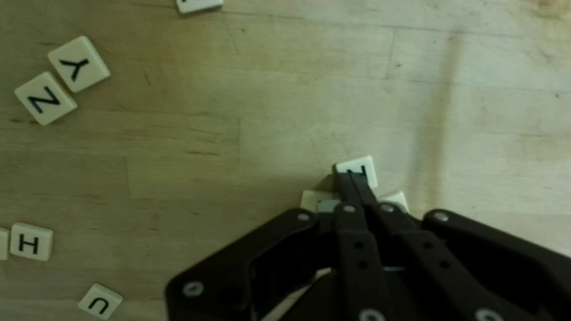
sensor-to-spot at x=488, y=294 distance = 75 millimeters
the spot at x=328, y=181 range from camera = 175 millimeters
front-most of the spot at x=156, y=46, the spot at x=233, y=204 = The spot at x=156, y=46
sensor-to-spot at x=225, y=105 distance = 157 millimeters
